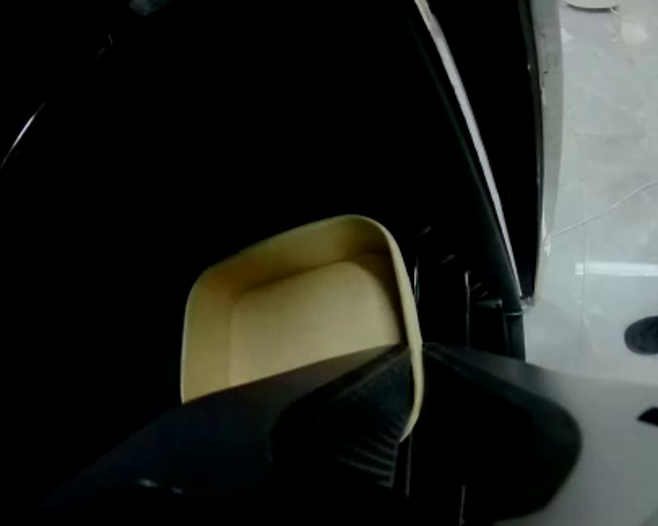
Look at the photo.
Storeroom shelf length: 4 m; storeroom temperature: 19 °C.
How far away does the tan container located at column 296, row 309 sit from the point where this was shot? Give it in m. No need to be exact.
0.17
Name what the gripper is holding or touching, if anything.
The rim of a tan container
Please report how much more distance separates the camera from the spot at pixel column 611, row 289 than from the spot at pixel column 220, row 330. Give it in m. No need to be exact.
0.23
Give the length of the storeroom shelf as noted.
The storeroom shelf is noted as 4 m long.
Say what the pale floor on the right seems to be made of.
Glossy tile or polished stone
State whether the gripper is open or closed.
Nearly closed, pinching a thin rim
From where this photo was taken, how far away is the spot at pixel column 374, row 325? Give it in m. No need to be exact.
0.14
